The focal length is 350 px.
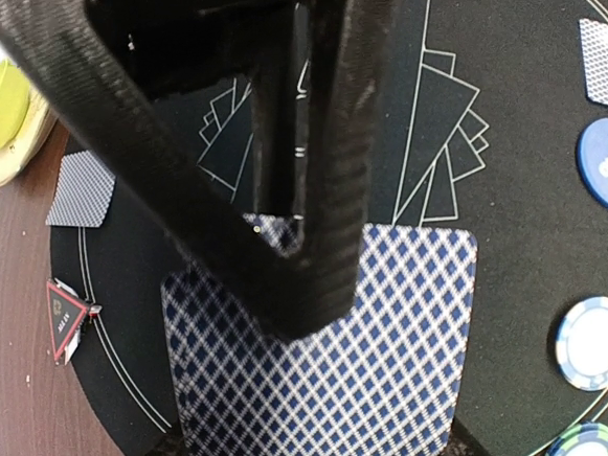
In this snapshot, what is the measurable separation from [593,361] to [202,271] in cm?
15.7

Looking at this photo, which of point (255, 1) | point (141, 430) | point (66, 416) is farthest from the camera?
point (66, 416)

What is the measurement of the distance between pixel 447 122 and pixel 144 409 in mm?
235

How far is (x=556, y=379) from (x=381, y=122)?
14.8 centimetres

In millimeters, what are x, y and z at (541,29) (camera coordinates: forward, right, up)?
(148, 134, 114)

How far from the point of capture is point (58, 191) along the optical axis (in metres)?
0.252

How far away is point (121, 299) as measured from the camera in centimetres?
20.3

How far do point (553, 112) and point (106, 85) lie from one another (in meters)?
0.185

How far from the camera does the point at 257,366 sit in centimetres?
6.6

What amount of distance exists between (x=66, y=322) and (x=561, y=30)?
0.369 metres

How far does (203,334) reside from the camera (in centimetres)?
6.7

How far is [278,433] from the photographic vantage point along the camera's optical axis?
0.065 metres

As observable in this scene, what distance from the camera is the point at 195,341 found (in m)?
0.067

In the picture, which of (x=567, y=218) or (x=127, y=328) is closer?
(x=567, y=218)

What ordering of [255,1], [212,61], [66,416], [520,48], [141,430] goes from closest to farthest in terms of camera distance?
[255,1], [212,61], [520,48], [141,430], [66,416]

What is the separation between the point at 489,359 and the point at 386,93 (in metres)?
0.138

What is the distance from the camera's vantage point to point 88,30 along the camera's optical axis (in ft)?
0.105

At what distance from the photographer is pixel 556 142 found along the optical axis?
0.448 feet

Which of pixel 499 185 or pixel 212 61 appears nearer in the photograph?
pixel 212 61

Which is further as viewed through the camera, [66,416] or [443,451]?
[66,416]

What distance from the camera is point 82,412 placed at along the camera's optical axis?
20.4cm

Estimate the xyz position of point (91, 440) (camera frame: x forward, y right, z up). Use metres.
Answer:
(0.196, -0.159, -0.156)

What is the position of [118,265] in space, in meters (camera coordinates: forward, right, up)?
(0.209, -0.122, -0.024)
